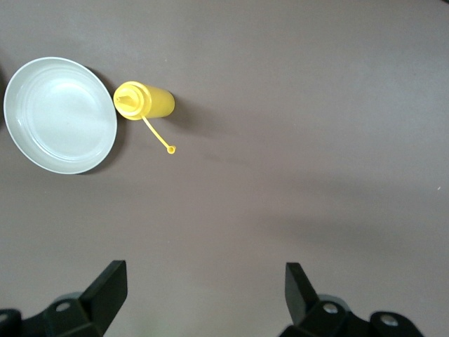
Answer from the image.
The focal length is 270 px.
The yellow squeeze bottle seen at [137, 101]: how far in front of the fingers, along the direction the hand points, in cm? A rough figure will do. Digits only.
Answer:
18
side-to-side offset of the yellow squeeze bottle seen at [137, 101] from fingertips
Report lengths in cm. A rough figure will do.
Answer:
10 to the left
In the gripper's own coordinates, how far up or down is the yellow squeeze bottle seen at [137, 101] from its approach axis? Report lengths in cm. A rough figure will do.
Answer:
12 up
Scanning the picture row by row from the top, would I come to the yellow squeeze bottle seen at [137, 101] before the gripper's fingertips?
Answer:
yes
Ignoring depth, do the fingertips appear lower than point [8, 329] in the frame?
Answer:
no
